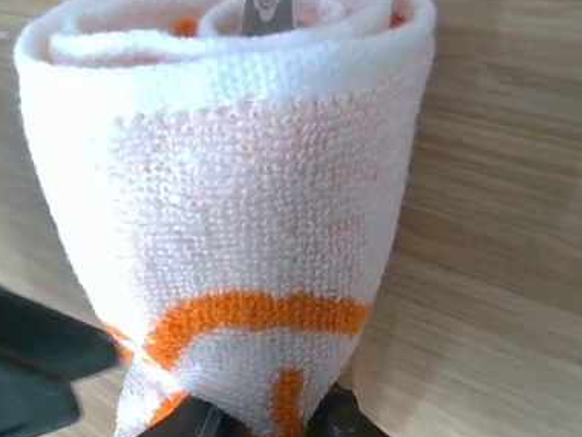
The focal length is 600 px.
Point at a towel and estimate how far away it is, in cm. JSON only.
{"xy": [222, 172], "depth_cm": 8.3}
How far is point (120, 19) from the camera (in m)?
0.097
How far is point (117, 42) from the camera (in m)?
0.082
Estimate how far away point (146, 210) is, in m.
0.088
